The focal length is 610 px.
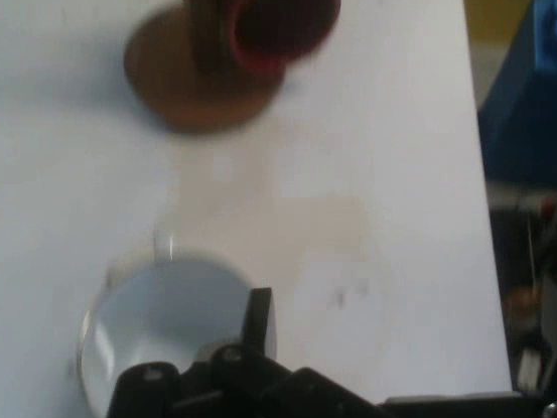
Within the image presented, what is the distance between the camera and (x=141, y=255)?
1.546 feet

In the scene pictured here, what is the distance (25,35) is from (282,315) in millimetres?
357

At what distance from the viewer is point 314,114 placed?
54.2 centimetres

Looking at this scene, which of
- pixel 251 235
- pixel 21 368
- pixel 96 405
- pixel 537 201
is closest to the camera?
pixel 96 405

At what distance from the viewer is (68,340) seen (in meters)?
0.438

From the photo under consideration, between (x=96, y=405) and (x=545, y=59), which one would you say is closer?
(x=96, y=405)

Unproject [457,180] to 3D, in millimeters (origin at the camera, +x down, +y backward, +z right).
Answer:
(-24, -513, 152)

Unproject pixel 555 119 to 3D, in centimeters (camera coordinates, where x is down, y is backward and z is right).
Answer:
(-14.1, -94.8, 43.4)

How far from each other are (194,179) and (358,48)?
209 mm

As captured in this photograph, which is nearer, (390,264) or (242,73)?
(390,264)

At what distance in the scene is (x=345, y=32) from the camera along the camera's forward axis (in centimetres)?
59.0

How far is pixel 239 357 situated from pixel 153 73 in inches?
17.72

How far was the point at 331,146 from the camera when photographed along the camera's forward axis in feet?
1.723

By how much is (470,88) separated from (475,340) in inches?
9.50

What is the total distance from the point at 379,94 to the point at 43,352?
0.349 m

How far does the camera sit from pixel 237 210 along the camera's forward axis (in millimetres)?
492

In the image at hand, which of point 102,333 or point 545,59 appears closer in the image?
point 102,333

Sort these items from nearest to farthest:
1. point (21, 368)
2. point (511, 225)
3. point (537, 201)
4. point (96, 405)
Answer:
point (96, 405) → point (21, 368) → point (511, 225) → point (537, 201)

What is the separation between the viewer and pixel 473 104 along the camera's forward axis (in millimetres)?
553

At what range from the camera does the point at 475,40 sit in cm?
128.5

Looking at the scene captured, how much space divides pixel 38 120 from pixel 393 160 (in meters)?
0.304

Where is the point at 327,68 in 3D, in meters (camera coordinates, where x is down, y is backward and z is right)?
(-0.131, -0.567, 0.046)

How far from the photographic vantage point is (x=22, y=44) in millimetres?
566
